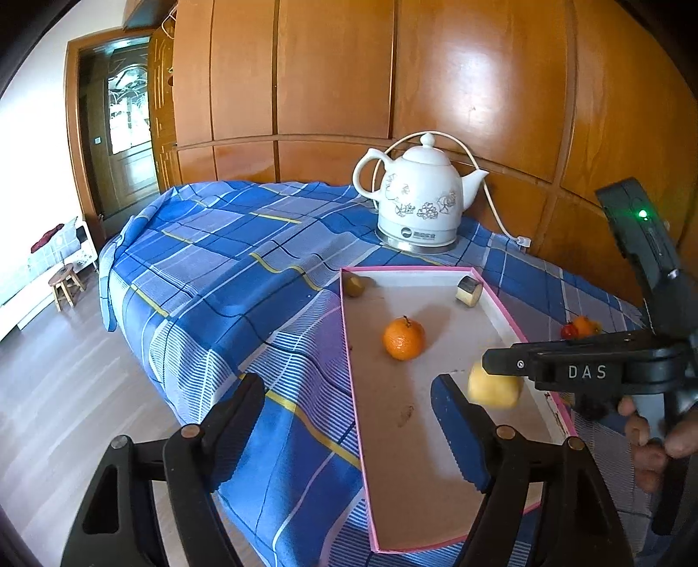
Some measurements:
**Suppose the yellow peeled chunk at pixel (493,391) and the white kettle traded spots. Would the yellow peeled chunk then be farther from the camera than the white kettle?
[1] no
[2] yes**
2

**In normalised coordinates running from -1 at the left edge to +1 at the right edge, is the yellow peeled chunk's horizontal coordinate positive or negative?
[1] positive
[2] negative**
1

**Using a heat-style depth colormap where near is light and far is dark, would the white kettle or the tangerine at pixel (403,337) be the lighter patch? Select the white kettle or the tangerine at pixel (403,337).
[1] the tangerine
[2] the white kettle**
1

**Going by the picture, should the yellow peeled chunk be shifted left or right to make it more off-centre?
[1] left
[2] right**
2

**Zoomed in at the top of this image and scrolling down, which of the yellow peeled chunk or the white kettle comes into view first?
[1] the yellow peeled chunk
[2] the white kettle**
2

